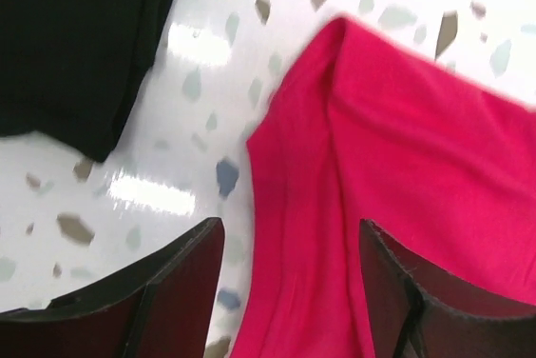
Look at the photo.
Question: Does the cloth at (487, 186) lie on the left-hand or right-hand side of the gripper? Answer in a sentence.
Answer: In this image, the cloth at (487, 186) sits on the gripper's right.

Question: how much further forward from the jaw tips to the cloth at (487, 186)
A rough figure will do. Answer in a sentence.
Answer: Along the gripper's pointing direction, the cloth at (487, 186) lies ahead of the fingertips by 5 centimetres.

